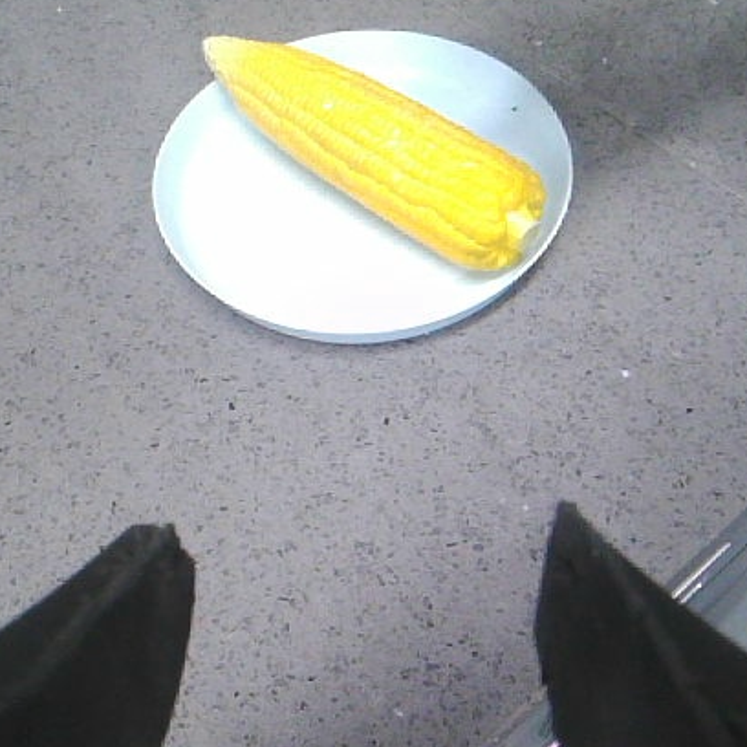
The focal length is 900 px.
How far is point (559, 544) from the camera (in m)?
0.118
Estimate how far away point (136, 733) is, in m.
0.102
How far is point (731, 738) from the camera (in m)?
0.074
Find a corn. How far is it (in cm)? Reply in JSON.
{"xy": [374, 149], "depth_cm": 36.2}
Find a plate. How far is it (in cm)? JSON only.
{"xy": [262, 224], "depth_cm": 39.9}
